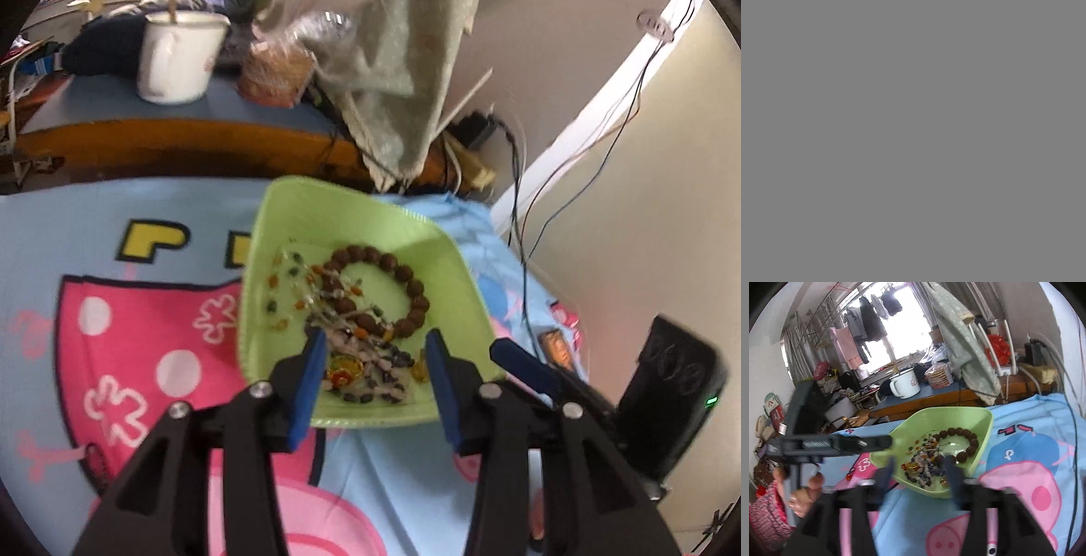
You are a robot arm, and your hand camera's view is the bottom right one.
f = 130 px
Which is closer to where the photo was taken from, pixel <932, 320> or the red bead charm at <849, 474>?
The red bead charm at <849, 474>.
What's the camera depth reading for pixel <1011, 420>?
8.3 inches.
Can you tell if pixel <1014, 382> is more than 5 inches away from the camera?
Yes.
